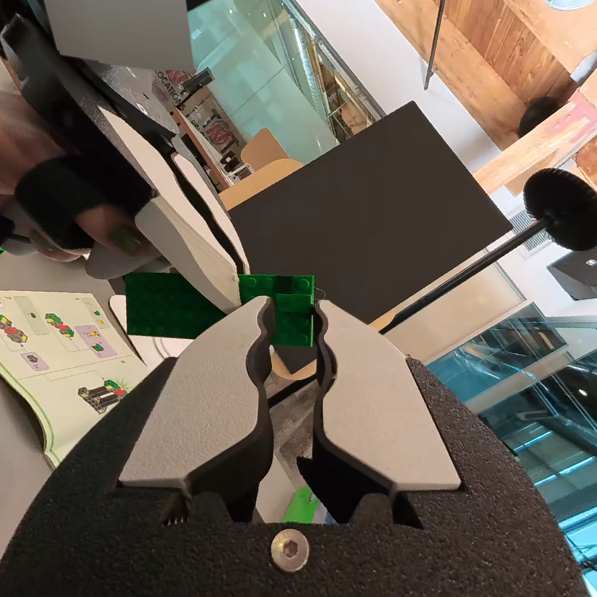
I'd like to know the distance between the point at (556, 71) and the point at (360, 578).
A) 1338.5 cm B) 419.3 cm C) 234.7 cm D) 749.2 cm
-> B
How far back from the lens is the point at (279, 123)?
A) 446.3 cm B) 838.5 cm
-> A
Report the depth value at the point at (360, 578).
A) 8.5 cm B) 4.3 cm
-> B
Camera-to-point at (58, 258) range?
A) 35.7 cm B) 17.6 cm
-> B
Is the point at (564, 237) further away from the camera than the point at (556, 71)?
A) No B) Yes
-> A
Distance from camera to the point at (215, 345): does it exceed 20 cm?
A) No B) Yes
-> A
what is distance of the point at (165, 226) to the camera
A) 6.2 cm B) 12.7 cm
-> B
